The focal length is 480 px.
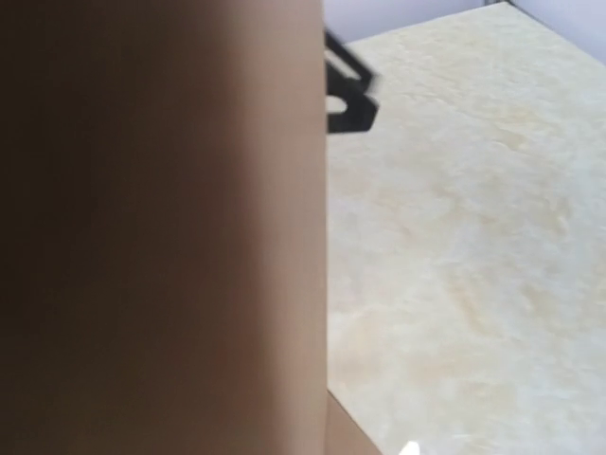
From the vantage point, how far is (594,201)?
0.399 metres

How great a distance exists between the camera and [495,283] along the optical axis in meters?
0.370

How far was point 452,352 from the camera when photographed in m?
0.340

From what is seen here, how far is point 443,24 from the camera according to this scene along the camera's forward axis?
0.703 meters

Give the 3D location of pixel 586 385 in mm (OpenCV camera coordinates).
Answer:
(198, 108, 294)

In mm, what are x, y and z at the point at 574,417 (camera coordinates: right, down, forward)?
(183, 126, 282)

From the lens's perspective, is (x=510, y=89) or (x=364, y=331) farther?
(x=510, y=89)

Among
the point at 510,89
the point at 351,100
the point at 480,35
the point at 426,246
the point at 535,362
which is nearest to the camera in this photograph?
the point at 351,100

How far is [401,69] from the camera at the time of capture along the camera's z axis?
631 millimetres

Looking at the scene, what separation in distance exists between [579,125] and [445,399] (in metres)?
0.343

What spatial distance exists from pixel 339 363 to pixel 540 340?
15.0 cm

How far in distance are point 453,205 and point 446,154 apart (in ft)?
0.247

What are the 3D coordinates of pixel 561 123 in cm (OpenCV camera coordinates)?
(28.7, -11.3, 48.1)

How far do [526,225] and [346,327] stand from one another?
0.184 metres

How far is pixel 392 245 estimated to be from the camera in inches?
16.68

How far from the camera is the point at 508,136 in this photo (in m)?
0.486

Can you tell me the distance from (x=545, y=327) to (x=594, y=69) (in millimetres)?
391

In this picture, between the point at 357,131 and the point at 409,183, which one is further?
the point at 409,183

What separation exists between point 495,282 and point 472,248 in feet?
0.133

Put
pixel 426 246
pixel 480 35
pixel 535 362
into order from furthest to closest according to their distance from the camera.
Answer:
1. pixel 480 35
2. pixel 426 246
3. pixel 535 362

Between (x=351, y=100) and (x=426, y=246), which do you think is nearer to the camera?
(x=351, y=100)

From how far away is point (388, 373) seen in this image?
13.42 inches

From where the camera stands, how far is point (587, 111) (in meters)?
0.485
